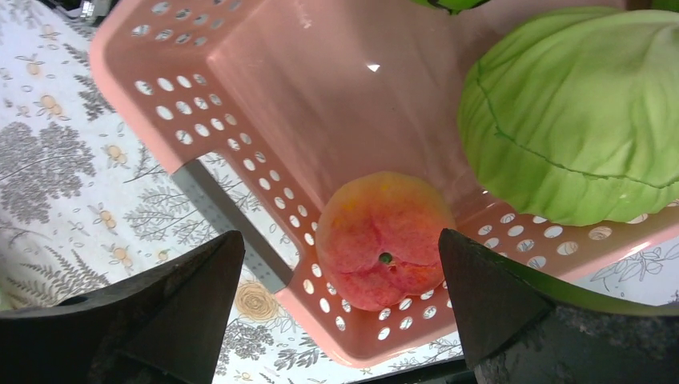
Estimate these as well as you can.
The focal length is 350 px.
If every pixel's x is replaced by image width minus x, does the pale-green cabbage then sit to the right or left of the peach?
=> Left.
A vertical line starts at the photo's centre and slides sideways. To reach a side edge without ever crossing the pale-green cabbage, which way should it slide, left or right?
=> Left.
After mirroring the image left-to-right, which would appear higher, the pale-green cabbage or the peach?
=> The pale-green cabbage.
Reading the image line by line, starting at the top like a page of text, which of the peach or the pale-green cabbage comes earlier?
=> The pale-green cabbage.
